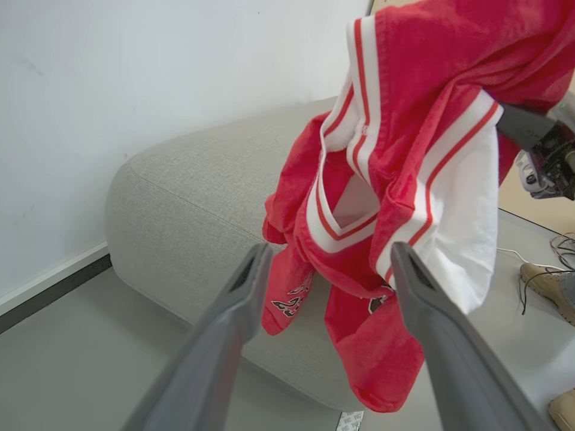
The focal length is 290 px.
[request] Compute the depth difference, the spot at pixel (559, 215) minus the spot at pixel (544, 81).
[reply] around 1154 mm
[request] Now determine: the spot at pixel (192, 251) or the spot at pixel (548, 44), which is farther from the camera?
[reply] the spot at pixel (192, 251)
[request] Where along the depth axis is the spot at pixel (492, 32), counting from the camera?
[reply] around 138 mm
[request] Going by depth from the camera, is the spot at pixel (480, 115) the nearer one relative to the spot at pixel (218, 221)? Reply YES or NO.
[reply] YES
